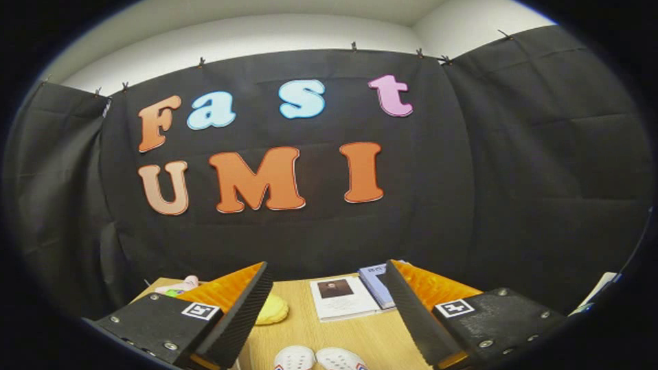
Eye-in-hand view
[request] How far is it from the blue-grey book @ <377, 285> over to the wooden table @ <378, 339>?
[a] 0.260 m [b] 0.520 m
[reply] [a] 0.260 m
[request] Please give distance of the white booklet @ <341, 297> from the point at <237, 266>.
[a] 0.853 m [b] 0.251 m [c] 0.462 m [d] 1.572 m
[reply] [c] 0.462 m
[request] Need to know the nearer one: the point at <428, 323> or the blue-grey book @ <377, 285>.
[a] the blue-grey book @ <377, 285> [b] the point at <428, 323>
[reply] [b] the point at <428, 323>
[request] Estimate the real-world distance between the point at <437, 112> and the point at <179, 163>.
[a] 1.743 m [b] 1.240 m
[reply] [b] 1.240 m
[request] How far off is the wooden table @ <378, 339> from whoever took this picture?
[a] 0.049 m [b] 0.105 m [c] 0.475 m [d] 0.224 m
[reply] [c] 0.475 m
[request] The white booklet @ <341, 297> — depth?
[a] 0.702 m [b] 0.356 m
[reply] [a] 0.702 m
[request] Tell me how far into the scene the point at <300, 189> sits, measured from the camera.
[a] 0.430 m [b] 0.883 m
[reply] [b] 0.883 m
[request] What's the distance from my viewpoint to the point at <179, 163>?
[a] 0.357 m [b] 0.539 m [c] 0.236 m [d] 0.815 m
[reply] [d] 0.815 m
